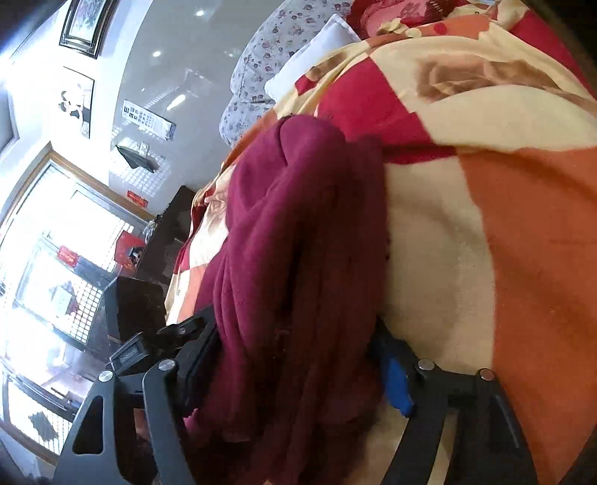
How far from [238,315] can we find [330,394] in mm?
50

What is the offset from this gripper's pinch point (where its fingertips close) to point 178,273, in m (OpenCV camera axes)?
(-0.338, 0.010, 0.477)

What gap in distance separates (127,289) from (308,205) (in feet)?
0.738

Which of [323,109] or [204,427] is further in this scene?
[323,109]

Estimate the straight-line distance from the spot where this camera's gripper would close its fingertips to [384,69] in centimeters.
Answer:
29.3

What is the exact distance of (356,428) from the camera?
83mm

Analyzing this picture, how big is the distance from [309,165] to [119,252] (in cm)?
209.7

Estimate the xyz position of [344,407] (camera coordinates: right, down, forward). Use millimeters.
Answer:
(21, 63, 79)

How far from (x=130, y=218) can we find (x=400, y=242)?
2832mm

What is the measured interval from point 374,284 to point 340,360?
0.034m

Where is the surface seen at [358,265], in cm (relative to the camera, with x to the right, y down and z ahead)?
(2.6, 0.3, 9.2)

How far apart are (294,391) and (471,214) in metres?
0.105

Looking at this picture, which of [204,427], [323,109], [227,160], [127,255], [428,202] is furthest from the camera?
[127,255]

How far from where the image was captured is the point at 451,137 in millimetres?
89

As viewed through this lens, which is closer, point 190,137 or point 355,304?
point 355,304

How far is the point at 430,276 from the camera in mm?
85

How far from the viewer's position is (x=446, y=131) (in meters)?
0.092

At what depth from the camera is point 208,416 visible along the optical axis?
6.9 cm

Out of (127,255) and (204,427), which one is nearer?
(204,427)

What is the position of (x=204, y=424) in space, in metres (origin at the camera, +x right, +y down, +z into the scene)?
(-0.035, 0.065, 0.067)

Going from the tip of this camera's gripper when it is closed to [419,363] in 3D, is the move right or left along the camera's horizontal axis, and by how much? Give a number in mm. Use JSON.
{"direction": "right", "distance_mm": 44}

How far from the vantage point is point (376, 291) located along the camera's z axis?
90mm

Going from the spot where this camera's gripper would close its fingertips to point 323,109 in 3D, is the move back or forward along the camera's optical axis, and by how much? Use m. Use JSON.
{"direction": "forward", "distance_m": 0.149}

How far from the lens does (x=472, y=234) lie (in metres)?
0.075

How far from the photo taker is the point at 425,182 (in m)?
0.095

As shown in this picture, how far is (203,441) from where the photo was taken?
0.064 meters

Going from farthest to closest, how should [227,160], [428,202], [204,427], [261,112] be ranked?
[261,112], [227,160], [428,202], [204,427]
